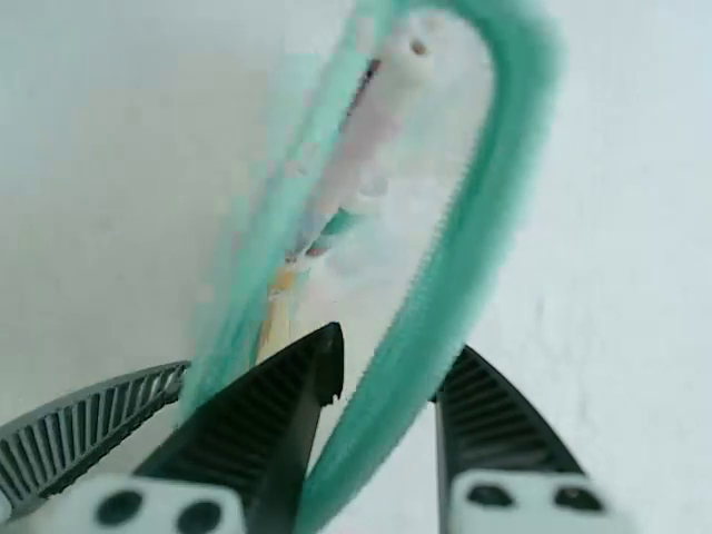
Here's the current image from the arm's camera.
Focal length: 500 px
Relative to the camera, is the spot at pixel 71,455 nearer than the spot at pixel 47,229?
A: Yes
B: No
A: Yes

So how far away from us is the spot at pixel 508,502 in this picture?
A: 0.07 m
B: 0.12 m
A: 0.07 m

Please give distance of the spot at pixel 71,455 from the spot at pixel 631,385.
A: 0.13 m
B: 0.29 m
B: 0.29 m

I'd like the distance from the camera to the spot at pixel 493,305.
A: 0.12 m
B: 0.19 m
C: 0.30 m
C: 0.30 m

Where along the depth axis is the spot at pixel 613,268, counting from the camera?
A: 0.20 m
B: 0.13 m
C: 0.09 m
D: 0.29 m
D: 0.29 m

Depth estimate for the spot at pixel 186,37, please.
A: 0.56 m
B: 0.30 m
B: 0.30 m

